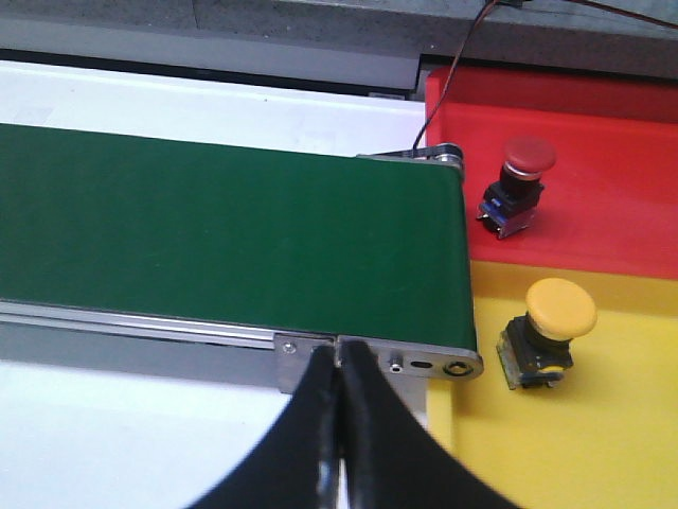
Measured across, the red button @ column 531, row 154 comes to 0.03 m.
